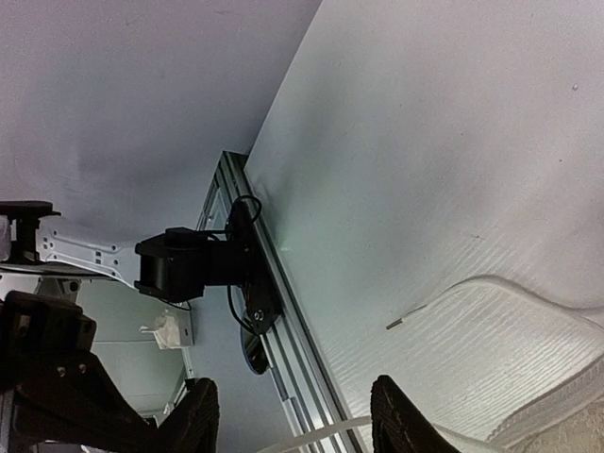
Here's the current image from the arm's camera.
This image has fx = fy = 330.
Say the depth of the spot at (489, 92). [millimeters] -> approx. 185 millimeters
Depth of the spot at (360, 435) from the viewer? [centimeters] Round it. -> approx. 27 centimeters
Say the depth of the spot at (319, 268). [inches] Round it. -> approx. 14 inches
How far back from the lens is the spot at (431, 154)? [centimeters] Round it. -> approx. 23 centimeters
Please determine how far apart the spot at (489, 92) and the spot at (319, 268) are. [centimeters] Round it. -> approx. 24 centimeters
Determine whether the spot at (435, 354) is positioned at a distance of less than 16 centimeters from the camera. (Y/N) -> N
